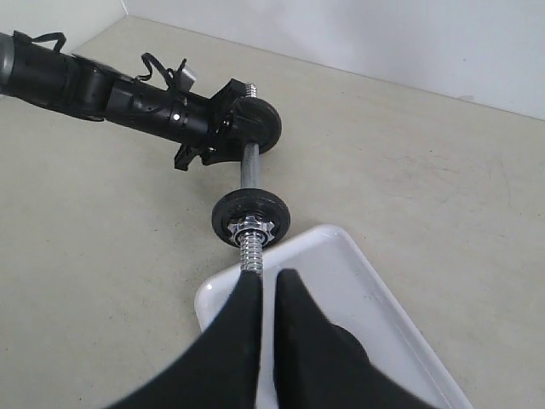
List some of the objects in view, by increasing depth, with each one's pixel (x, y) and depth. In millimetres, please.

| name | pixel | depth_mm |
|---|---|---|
| black weight plate | [236, 204] | 454 |
| white tray | [341, 281] | 474 |

